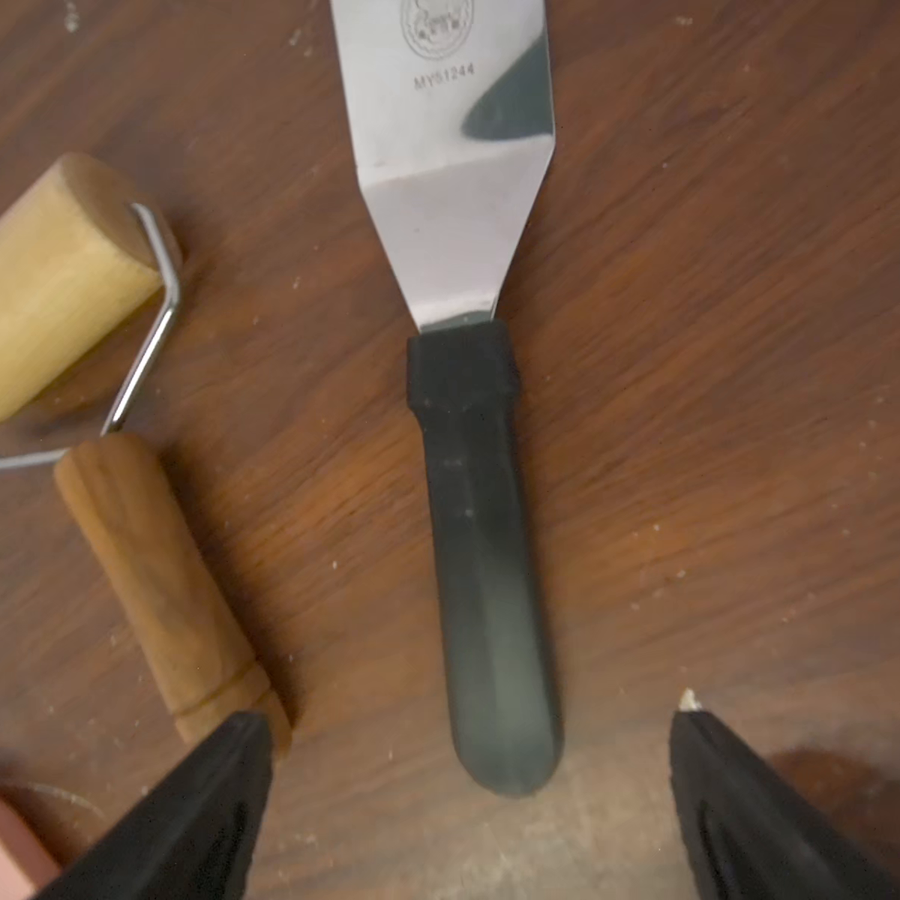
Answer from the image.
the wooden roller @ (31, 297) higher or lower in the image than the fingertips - higher
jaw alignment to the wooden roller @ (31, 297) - left: 13 cm, up: 6 cm
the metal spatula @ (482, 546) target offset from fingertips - right: 1 cm, up: 0 cm, forward: 5 cm
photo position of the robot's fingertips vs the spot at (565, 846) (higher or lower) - higher
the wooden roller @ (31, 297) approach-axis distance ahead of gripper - 10 cm
